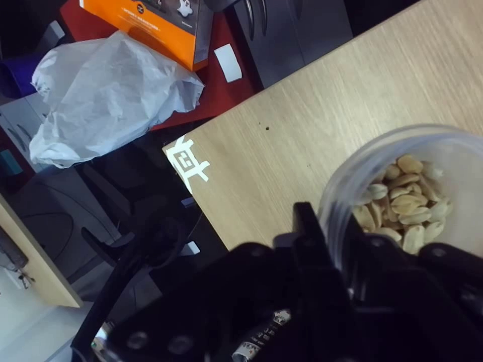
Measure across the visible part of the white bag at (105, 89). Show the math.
True size ≈ 26.0 cm
Endpoints: (87, 41), (125, 143)
Size in pixels = √((125 − 87)² + (143 − 41)²) = 109 px
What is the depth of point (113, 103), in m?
0.787
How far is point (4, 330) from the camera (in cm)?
227.4
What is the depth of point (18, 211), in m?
2.397
